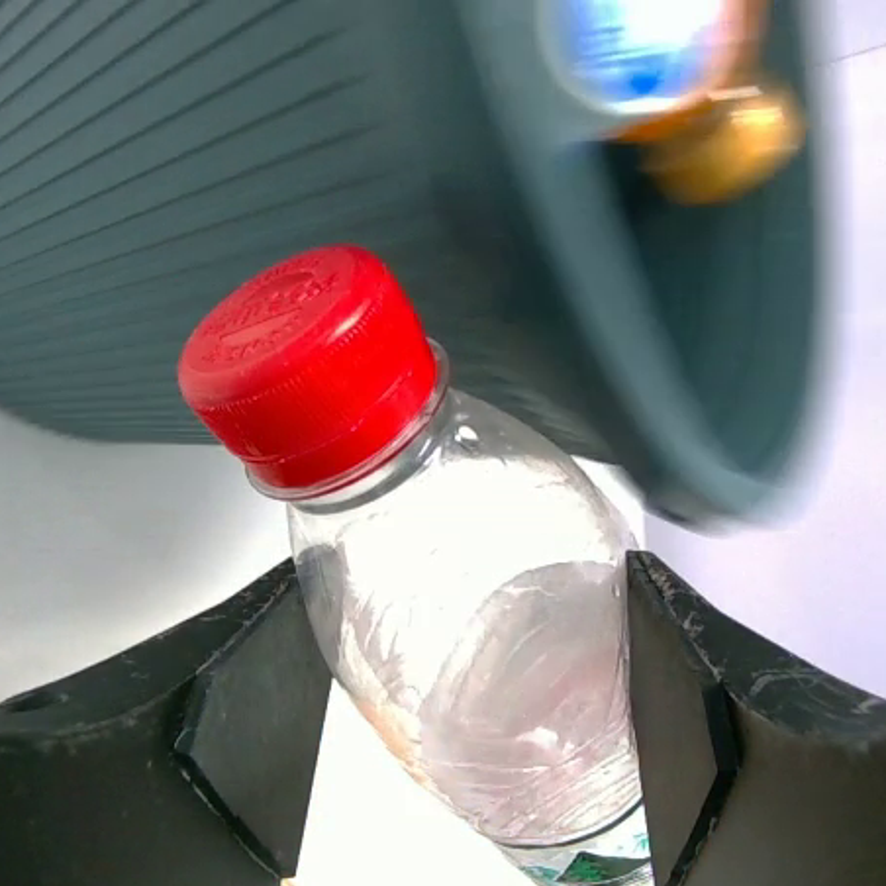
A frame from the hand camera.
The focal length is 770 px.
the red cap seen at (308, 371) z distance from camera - 94 mm
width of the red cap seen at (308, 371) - 31 mm
